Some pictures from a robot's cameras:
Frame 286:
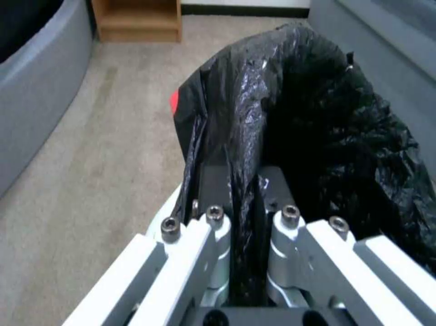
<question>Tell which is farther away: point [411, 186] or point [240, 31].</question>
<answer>point [240, 31]</answer>
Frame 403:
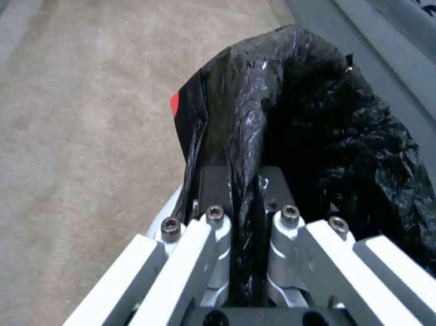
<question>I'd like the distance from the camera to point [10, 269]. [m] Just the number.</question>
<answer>0.357</answer>
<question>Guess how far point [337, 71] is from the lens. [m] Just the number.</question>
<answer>0.183</answer>
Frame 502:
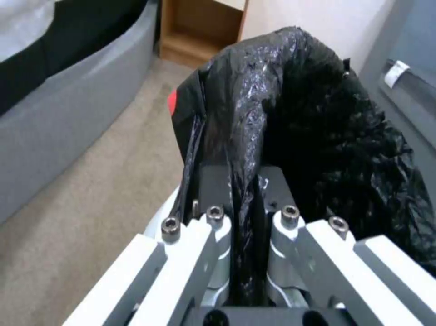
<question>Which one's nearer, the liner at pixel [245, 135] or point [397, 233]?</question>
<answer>liner at pixel [245, 135]</answer>
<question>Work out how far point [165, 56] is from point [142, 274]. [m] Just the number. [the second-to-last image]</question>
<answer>0.771</answer>
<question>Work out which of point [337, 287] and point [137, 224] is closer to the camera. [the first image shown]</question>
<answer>point [337, 287]</answer>
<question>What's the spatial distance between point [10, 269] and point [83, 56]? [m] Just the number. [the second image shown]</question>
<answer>0.476</answer>
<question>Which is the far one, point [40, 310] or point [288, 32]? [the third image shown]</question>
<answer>point [40, 310]</answer>
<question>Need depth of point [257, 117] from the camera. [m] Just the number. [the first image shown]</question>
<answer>0.109</answer>
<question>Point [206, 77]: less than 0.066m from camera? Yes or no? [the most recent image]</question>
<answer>no</answer>
